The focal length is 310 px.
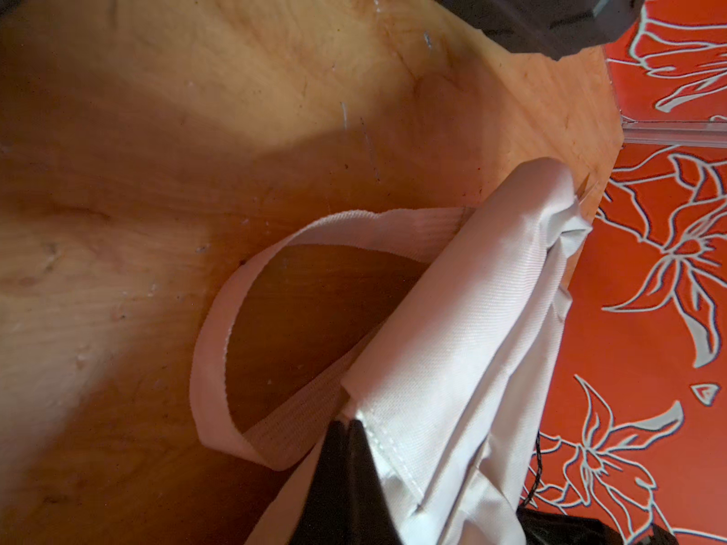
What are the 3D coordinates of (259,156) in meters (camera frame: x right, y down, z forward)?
(-0.041, -0.042, 0.115)

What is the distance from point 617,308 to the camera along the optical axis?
72.6 centimetres

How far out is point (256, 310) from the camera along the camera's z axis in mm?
135

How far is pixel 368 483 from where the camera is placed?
0.07m

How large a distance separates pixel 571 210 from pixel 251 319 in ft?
0.54

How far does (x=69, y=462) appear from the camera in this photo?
10.0 centimetres

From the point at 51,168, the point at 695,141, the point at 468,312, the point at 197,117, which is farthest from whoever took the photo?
the point at 695,141

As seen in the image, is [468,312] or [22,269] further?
[468,312]

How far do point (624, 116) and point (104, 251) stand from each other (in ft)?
2.87

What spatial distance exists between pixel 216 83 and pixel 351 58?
6.3 cm

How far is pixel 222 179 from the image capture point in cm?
10.8

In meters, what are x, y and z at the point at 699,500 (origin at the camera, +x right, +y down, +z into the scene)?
(0.656, 0.418, 0.659)

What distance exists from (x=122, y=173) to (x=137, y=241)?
0.02m

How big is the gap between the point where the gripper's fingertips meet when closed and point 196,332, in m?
0.07

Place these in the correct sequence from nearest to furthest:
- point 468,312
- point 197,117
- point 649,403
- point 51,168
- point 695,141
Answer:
point 51,168
point 197,117
point 468,312
point 695,141
point 649,403

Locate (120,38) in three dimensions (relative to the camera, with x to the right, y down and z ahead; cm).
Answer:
(-6.6, -5.9, 7.7)

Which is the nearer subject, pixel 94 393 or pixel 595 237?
pixel 94 393

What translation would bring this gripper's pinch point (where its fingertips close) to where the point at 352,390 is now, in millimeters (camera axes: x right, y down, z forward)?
(4, -14, 0)

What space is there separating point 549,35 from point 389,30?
0.09 meters

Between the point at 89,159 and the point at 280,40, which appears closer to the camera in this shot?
the point at 89,159

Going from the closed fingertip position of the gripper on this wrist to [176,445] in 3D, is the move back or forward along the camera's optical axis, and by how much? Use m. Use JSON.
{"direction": "forward", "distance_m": 0.033}

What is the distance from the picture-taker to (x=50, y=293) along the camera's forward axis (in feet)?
0.27

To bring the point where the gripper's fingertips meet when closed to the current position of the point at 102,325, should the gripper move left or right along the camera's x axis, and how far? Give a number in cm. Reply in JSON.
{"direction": "left", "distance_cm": 7.8}

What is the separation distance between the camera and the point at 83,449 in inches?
4.02

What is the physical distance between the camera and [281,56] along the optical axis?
0.358 ft

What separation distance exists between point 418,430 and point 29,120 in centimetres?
13.6

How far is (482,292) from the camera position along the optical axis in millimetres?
120
